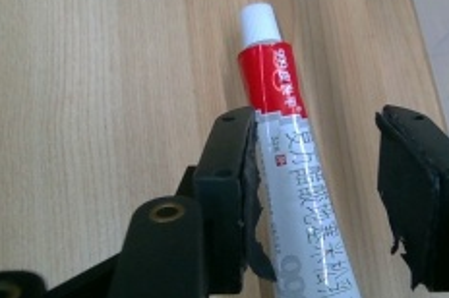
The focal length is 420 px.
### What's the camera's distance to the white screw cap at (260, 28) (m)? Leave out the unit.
0.157

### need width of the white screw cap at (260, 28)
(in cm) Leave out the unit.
1.2

